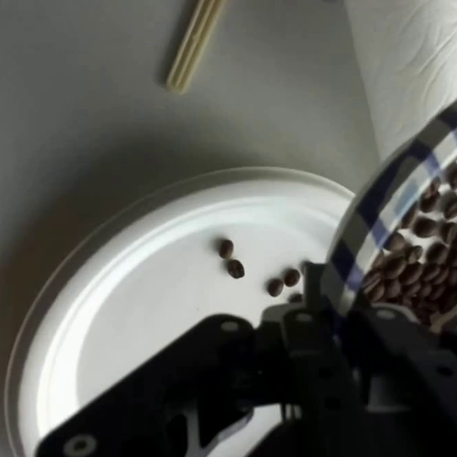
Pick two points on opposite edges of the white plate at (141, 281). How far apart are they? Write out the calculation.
True size ≈ 17.9 cm
Opposite edges: (6, 393), (321, 177)
Apparent size = √((321 - 6)² + (393 - 177)²) = 382 px
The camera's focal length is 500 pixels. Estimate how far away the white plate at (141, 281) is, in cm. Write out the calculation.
Distance = focal length · true size / apparent size = 500 · 17.9 / 382 = 23.4 cm
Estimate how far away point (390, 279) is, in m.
0.186
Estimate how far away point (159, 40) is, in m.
0.203
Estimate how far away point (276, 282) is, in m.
0.268
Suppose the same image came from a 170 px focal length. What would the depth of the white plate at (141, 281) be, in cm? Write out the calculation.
Distance = focal length · true size / apparent size = 170 · 17.9 / 382 = 8.0 cm
